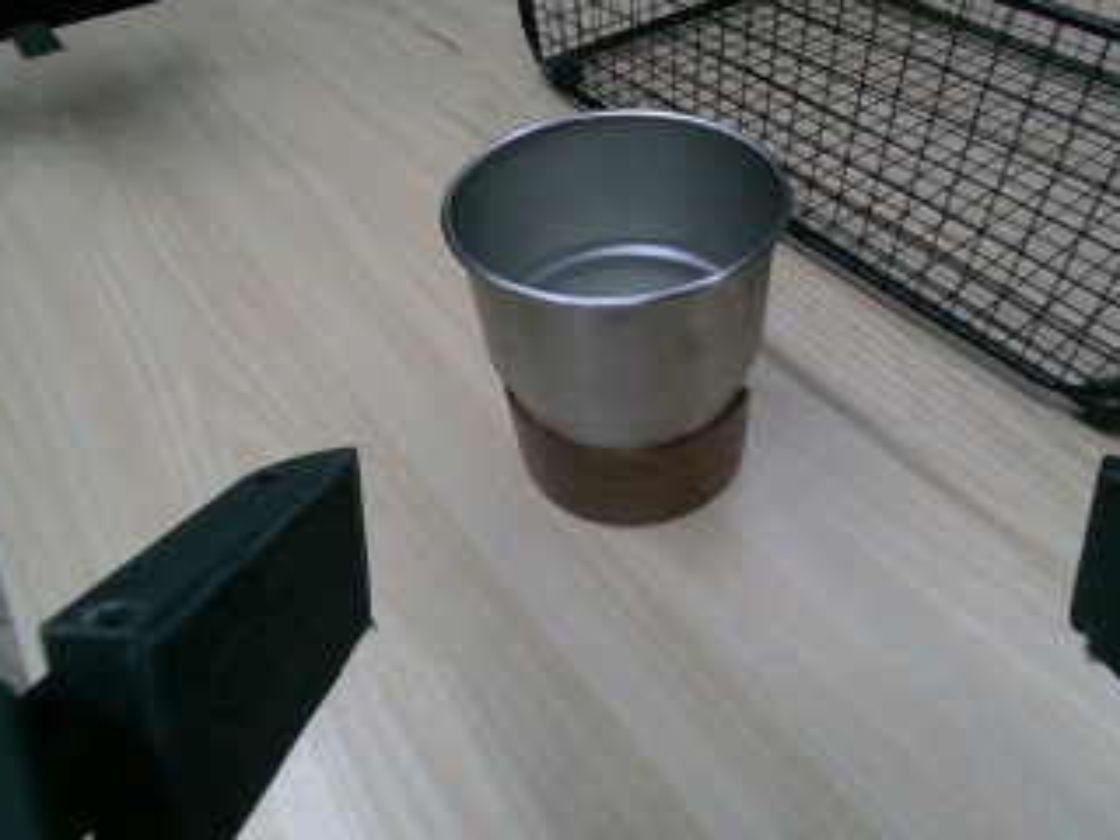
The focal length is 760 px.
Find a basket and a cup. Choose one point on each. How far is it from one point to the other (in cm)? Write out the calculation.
Basket: at (1016, 222), depth ≈ 29.4 cm
Cup: at (614, 215), depth ≈ 21.8 cm
Difference in the image plane ≈ 15.5 cm
Depth difference = 29.4 - 21.8 = 7.6 cm
Straight-line distance = sqrt(difference in the image plane^2 + depth difference^2) = sqrt(15.5^2 + 7.6^2) = 17.3 cm
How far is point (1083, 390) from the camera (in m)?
0.230
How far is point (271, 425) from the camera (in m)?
0.243
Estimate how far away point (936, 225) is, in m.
0.296
